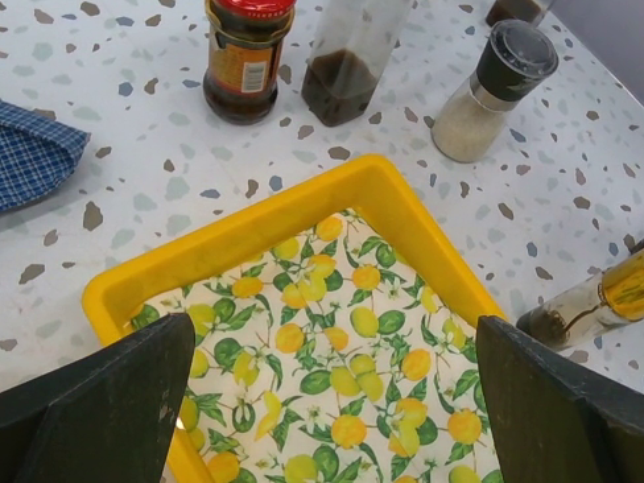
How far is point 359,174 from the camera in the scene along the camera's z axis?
0.41 meters

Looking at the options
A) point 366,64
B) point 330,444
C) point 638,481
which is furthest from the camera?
point 366,64

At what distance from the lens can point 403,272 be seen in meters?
0.40

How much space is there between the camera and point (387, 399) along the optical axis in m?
0.35

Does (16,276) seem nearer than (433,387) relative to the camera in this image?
No

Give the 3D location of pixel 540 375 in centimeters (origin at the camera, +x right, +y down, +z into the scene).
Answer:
(4.2, 2.6, 9.5)

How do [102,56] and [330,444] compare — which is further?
[102,56]

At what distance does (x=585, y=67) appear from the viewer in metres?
0.63

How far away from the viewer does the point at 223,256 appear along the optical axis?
1.275 ft

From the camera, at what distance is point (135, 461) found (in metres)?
0.11

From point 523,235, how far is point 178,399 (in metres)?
0.43

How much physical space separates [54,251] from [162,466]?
313 millimetres

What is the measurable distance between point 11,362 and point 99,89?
238 mm

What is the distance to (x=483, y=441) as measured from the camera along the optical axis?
1.088 ft

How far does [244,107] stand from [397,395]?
0.27 metres

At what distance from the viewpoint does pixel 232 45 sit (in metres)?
0.39

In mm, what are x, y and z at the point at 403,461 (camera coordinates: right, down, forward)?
(53, 144, 332)

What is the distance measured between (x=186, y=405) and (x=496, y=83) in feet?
1.14

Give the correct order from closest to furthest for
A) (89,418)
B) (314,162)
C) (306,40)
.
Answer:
(89,418) → (314,162) → (306,40)

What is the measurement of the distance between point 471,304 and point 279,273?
0.15 m

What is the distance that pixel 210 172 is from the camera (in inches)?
17.68

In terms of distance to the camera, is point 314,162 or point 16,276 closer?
point 16,276

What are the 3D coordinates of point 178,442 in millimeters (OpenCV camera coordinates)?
(-82, 115, 300)
